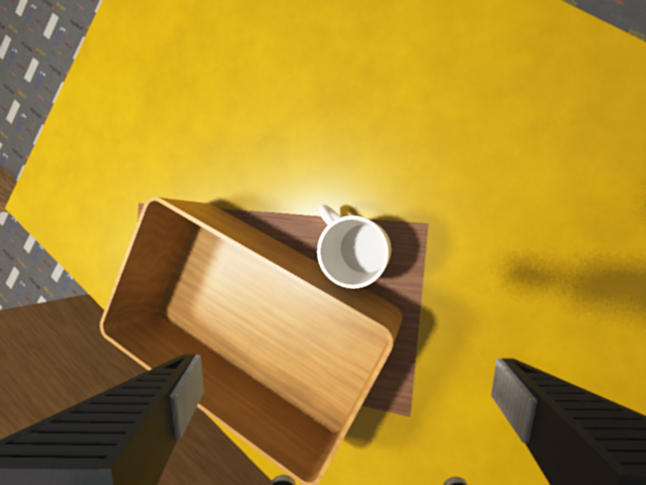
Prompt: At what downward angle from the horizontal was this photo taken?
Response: 72°

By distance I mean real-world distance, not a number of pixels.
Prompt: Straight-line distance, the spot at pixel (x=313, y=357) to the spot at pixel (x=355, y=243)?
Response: 178 millimetres

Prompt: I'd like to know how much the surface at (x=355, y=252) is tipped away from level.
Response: 0°

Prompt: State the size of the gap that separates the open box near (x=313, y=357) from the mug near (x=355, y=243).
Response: 9 millimetres

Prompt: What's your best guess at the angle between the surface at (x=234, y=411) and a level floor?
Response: 90°

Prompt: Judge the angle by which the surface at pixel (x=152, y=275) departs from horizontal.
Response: 90°

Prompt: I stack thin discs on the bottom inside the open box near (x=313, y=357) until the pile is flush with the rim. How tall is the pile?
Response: 106 millimetres

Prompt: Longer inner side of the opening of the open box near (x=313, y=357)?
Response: 350 millimetres

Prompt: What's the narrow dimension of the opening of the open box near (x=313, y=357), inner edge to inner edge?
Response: 205 millimetres

